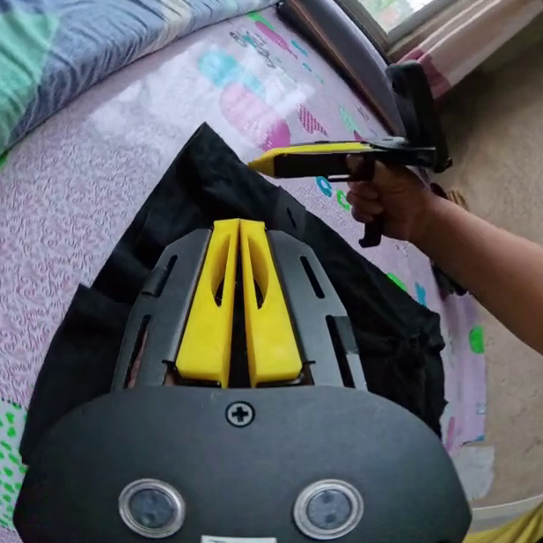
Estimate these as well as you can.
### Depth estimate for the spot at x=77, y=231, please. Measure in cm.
15.6 centimeters.

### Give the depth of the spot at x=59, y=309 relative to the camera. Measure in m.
0.138 meters.

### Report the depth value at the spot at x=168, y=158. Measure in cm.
23.0 centimeters.

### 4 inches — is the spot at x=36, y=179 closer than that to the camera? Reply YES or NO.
NO.

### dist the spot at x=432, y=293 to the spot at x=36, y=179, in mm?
1011 millimeters.

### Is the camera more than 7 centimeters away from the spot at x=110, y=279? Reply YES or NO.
YES.

